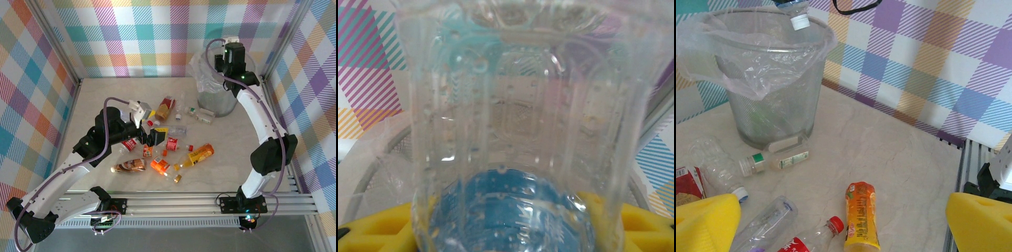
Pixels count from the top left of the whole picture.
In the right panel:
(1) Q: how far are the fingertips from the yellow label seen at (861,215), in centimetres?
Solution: 31.3 centimetres
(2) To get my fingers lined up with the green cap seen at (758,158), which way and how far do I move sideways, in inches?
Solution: left 7.1 inches
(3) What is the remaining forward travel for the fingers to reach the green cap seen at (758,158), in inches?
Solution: 12.0 inches
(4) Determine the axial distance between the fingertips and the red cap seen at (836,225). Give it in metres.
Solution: 0.188 metres
